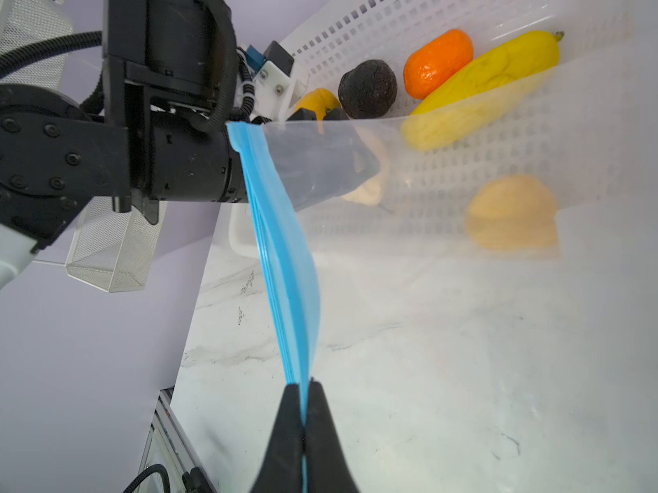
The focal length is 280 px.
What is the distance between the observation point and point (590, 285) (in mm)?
215

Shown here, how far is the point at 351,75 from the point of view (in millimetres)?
325

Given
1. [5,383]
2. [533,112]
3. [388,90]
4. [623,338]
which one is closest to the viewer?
[623,338]

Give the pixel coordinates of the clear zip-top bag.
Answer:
(466, 298)

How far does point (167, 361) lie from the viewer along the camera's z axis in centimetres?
60.7

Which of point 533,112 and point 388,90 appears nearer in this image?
point 533,112

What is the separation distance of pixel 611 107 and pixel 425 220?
0.487ft

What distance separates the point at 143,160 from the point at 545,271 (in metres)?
0.29

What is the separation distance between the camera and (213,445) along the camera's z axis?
1.465ft

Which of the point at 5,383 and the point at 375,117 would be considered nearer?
the point at 375,117

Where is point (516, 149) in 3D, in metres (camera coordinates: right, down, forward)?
(0.159, -0.078, 0.253)

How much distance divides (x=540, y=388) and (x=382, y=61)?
31.6cm

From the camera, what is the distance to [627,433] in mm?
194

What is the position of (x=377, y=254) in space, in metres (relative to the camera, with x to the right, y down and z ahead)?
(0.054, 0.008, 0.325)

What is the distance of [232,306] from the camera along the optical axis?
0.49 metres

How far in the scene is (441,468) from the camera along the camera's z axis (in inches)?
9.80

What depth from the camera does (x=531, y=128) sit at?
0.820 feet

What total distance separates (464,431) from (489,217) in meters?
0.16
